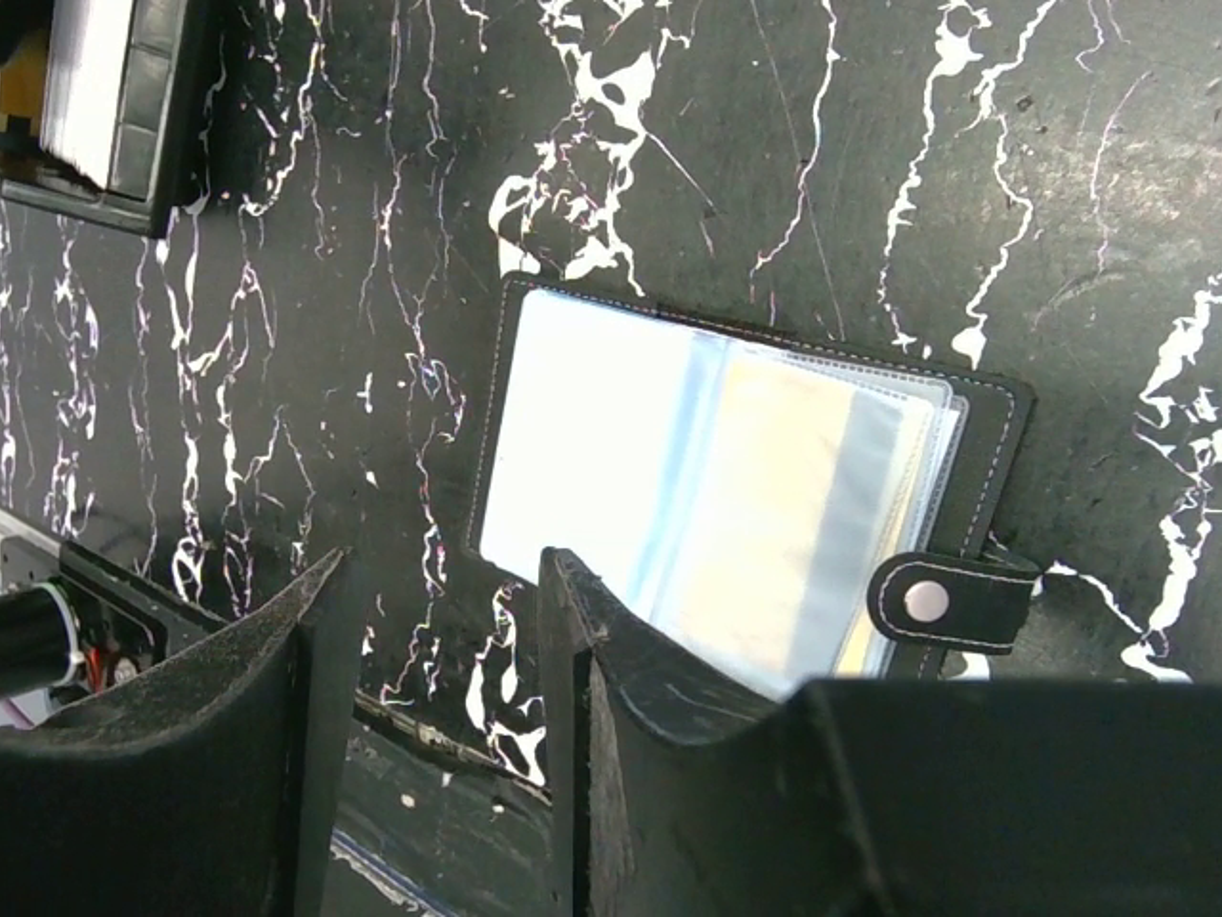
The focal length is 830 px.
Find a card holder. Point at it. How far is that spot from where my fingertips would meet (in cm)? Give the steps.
Where the fingertips would meet: at (446, 565), depth ≈ 14.9 cm
Card holder: at (653, 392), depth ≈ 24.8 cm
Forward = object depth - fingertip depth = 24.8 - 14.9 = 9.9 cm
Right of the fingertips ≈ 5.7 cm
Down from the fingertips ≈ -4.0 cm
Distance = sqrt(forward^2 + right^2 + down^2) = sqrt(9.9^2 + 5.7^2 + (-4.0)^2) = 12.1 cm
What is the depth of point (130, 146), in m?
0.35
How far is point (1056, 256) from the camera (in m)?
0.19
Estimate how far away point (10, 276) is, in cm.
52.6
